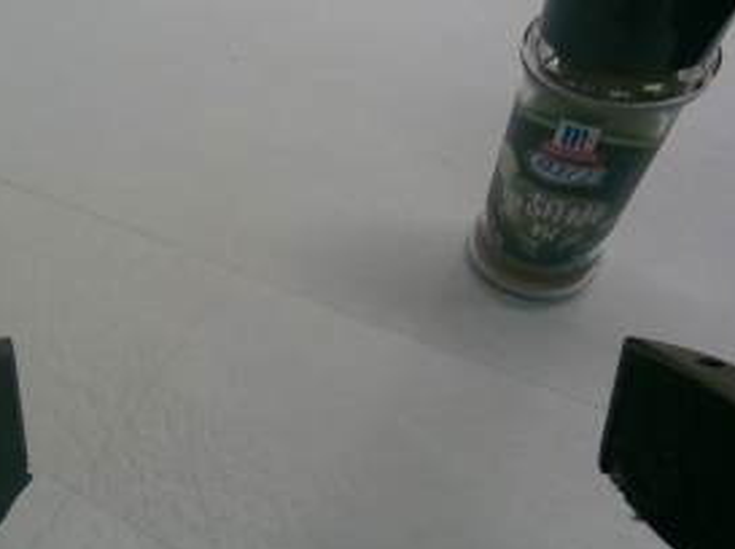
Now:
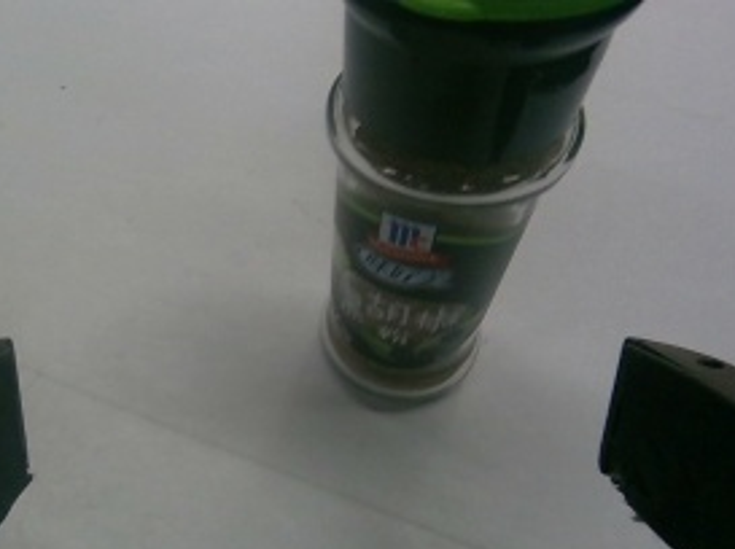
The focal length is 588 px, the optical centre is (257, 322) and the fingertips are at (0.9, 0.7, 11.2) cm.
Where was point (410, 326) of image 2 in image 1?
[560, 223]
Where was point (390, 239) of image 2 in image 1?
[562, 142]
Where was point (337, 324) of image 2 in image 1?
[490, 231]
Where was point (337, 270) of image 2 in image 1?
[501, 180]
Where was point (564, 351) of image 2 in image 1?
[673, 273]
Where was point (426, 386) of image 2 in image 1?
[558, 287]
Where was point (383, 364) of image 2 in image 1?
[529, 263]
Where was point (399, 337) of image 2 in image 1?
[548, 234]
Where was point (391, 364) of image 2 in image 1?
[536, 262]
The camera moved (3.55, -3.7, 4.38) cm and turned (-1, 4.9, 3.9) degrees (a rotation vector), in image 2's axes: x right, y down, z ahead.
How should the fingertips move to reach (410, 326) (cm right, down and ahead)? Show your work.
Match in image 1: (560, 223)
Lens distortion: small
With the camera's turn undone = (560, 223) rotated by (1, -4.9, -3.9) degrees = (492, 198)
Shift in y = 198 - 326 = -128 px
Pixels from centre = 198 - 322 = -124 px
Depth = (focal length * move down - pixels from centre * move ahead) / shift = (588 * (-3.7) - (-124) * 4.38) / (-128) = (-2175.6 - (-543.12)) / (-128) = -1632.48 / (-128) = 12.8 cm
Right of the camera = (x - centre x) * depth / focal length = (410 - 257) * 12.8 / 588 = 3.3 cm
Down from the camera = (y - centre y) * depth / focal length = (326 - 322) * 12.8 / 588 = 0.1 cm
From the fingertips = (right, down, depth) - fingertips = (3.3, 0.1, 12.8) - (0.9, 0.7, 11.2) = (2.4, -0.6, 1.6) cm
Between the fingers? no
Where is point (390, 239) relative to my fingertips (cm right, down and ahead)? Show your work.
Match in image 1: (562, 142)
Lens distortion: small
With the camera's turn undone = (562, 142) rotated by (1, -4.9, -3.9) degrees = (490, 120)
Shift in y = 120 - 239 = -119 px
Pixels from centre = 120 - 322 = -202 px
Depth = (focal length * move down - pixels from centre * move ahead) / shift = (588 * (-3.7) - (-202) * 4.38) / (-119) = (-2175.6 - (-884.76)) / (-119) = -1290.84 / (-119) = 10.8 cm
Right of the camera = (x - centre x) * depth / focal length = (390 - 257) * 10.8 / 588 = 2.4 cm
Down from the camera = (y - centre y) * depth / focal length = (239 - 322) * 10.8 / 588 = -1.5 cm
From the fingertips = (right, down, depth) - fingertips = (2.4, -1.5, 10.8) - (0.9, 0.7, 11.2) = (1.5, -2.2, -0.4) cm
Between the fingers? no
